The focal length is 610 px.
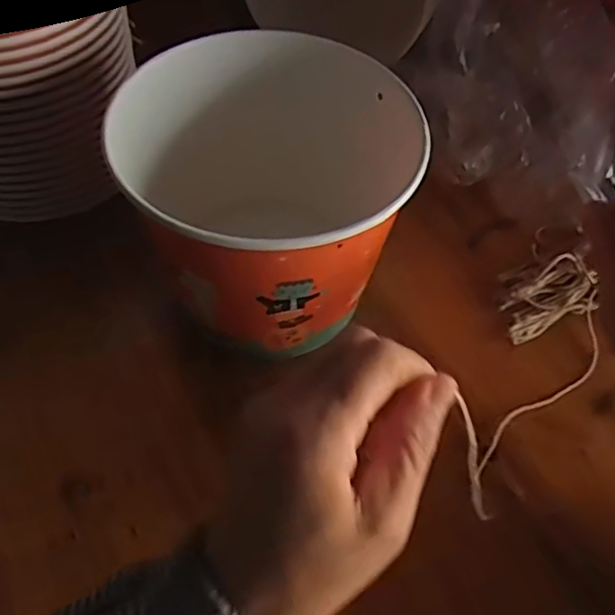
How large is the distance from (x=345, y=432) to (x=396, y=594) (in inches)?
6.11

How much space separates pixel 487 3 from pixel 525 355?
0.236 meters

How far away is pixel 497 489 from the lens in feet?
1.150

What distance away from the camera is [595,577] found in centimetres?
33.2

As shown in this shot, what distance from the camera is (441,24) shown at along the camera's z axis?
1.407 ft

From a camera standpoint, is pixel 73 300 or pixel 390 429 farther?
pixel 73 300

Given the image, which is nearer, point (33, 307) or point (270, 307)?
point (270, 307)

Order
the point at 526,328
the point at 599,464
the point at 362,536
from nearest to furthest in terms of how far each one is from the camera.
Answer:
the point at 362,536, the point at 599,464, the point at 526,328

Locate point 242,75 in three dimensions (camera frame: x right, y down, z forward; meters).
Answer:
(-0.037, -0.131, 0.346)

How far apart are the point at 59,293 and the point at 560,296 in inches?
13.38

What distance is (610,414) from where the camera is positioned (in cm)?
38.0

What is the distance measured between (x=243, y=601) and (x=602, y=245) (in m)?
0.246

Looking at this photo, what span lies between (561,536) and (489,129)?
0.916 ft

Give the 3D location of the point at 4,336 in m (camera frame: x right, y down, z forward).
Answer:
(-0.197, 0.019, 0.398)

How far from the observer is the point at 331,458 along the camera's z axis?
0.195 meters

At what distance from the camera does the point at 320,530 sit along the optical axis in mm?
196

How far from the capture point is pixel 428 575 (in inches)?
12.35

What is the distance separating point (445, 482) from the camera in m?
0.332

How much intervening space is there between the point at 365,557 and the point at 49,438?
0.224 metres

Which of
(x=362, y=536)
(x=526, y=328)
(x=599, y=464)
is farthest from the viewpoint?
(x=526, y=328)

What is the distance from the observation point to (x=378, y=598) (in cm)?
30.5

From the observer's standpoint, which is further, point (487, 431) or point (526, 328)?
point (526, 328)

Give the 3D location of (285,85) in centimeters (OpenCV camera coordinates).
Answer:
(-1.3, -12.9, 35.5)
